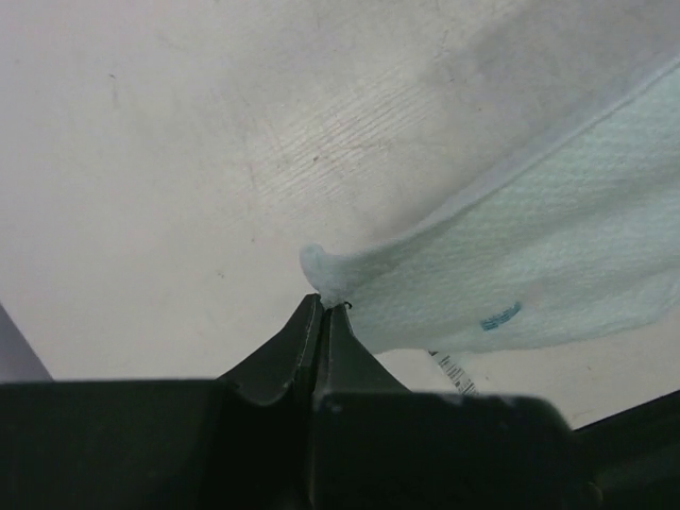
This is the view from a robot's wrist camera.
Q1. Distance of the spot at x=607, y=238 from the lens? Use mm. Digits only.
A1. 244

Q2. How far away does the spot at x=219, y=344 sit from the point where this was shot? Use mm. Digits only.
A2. 324

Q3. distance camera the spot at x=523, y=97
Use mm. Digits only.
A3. 260

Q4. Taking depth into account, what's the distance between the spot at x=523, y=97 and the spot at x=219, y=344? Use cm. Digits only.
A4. 27.5

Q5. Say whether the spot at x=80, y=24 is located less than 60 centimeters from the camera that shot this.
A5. yes

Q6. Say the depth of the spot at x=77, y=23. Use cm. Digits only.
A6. 28.0

